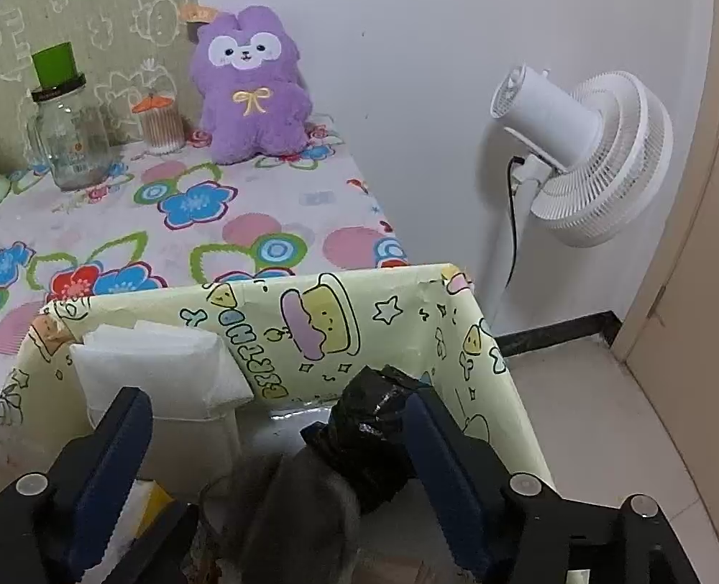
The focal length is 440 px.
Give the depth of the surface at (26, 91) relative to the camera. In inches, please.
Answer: 18.7 inches
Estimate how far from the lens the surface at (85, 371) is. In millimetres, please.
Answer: 160 millimetres
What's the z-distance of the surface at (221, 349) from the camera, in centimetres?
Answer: 17.0 centimetres
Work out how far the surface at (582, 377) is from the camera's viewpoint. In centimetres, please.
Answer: 118.1 centimetres
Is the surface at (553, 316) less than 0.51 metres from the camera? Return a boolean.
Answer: false
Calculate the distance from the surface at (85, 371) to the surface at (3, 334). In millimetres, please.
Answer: 214 millimetres
